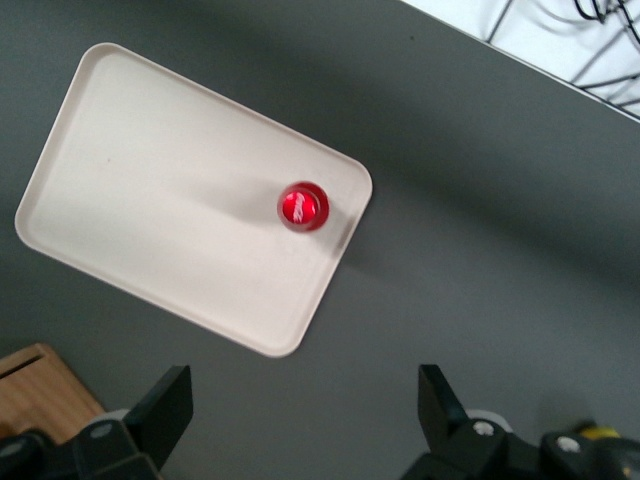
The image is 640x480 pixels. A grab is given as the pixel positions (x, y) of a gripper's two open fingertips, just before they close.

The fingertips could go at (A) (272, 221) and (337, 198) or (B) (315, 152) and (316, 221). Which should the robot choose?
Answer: A

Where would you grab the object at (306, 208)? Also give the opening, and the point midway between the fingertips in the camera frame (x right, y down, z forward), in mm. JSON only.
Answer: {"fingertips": [[302, 240], [306, 172]], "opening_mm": 72, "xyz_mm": [-22, -35, 406]}

